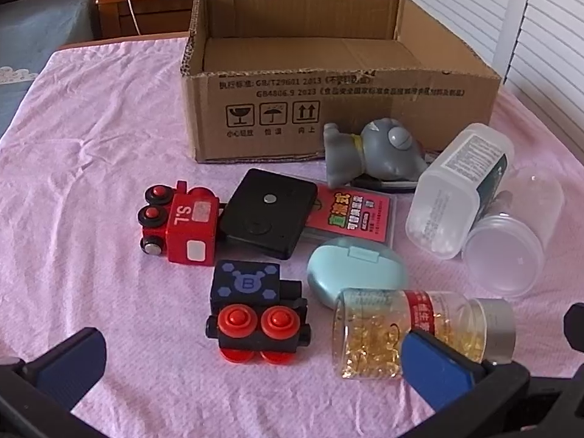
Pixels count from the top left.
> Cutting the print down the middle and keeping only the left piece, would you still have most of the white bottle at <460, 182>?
no
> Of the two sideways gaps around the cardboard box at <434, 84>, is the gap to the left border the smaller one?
no
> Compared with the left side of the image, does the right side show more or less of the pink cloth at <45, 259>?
less
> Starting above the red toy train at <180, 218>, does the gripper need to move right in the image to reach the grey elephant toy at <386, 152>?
yes
